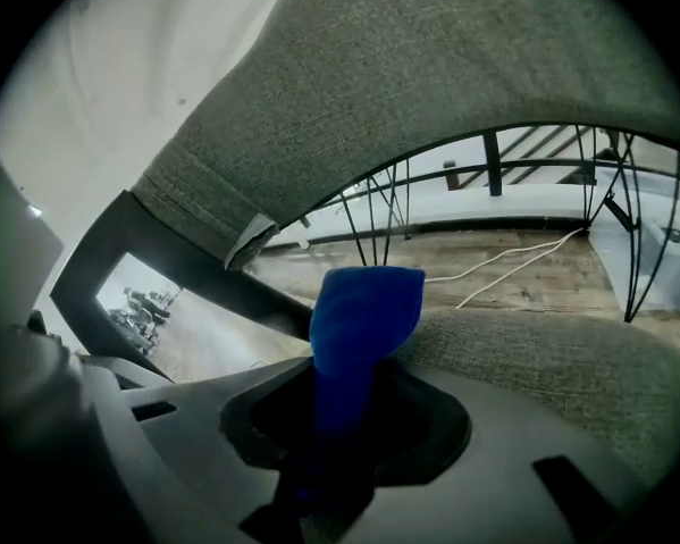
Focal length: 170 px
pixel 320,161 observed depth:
4.4 inches
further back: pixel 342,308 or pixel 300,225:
pixel 300,225
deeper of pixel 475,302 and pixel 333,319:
pixel 475,302
